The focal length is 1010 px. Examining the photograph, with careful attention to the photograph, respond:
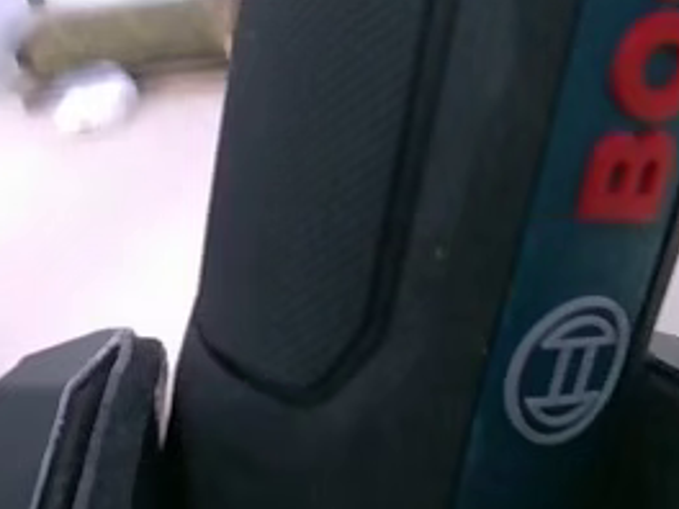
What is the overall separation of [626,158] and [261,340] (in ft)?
0.086

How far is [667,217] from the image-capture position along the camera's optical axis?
0.218 feet

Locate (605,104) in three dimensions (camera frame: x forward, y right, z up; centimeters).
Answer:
(6.1, 1.6, 0.9)

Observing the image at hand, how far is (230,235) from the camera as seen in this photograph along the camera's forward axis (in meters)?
0.072

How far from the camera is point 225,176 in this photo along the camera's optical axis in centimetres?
7.2

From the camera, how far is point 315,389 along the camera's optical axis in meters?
0.067

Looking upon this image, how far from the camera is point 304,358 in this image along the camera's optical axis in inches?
2.64

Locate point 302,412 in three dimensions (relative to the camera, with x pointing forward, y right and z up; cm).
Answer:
(6.8, -0.3, -1.1)

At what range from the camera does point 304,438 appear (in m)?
0.068

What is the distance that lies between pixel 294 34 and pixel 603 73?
0.062ft

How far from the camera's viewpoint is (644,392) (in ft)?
0.254

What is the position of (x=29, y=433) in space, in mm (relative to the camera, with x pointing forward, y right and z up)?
(67, -21, -12)

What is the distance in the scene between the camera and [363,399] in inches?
2.59

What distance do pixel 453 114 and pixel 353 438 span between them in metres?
0.022

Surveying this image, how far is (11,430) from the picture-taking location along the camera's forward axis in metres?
0.068

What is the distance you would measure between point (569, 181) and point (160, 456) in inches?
1.51
